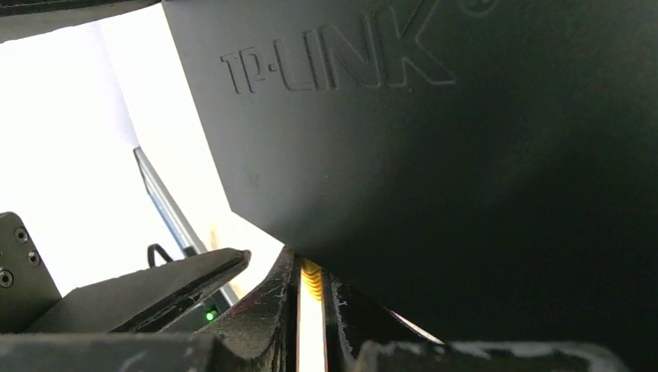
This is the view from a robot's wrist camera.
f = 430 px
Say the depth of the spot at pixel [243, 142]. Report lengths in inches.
4.7 in
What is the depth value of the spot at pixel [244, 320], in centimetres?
8.1 cm
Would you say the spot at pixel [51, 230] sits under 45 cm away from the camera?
Nope
